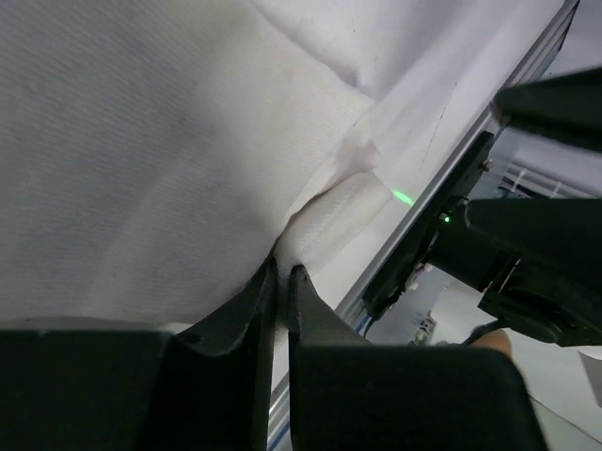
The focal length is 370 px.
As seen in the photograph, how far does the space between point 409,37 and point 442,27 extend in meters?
0.033

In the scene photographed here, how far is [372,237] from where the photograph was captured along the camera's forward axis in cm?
25.3

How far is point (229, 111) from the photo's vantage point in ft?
0.330

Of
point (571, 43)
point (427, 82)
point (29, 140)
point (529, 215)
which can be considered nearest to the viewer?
point (29, 140)

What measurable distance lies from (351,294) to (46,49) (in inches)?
9.78

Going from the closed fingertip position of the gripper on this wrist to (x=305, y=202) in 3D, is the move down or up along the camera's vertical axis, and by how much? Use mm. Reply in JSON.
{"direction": "up", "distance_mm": 27}

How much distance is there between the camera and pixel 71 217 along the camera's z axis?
0.267 feet

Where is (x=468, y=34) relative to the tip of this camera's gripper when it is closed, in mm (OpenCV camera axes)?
(101, -127, 56)

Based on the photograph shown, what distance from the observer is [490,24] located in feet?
0.738

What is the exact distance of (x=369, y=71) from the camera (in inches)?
5.79

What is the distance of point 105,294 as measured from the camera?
0.098m

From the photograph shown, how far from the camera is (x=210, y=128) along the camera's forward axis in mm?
98

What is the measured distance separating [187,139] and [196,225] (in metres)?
0.027

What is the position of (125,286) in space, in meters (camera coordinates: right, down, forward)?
(-0.048, 0.016, 0.102)

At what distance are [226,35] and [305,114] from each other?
0.035 metres

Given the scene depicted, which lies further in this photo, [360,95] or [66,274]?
[360,95]

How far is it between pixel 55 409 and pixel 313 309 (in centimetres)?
7.0

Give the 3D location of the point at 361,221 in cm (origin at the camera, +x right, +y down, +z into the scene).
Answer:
(2.6, -0.3, 15.3)

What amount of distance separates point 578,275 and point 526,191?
0.575 m

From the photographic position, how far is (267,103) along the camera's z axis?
0.108 meters

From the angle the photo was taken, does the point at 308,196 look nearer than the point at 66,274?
No

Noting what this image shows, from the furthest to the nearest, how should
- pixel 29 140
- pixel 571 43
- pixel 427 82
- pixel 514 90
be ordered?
pixel 571 43, pixel 427 82, pixel 514 90, pixel 29 140

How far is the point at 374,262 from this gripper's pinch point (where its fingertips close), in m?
0.152

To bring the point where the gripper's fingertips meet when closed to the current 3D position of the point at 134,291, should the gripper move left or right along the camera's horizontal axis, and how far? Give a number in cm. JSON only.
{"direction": "left", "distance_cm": 4.1}

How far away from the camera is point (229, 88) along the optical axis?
0.320 feet

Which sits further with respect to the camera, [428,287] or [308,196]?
[428,287]

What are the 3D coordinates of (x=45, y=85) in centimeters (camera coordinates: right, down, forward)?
(-4.6, -2.6, 6.6)
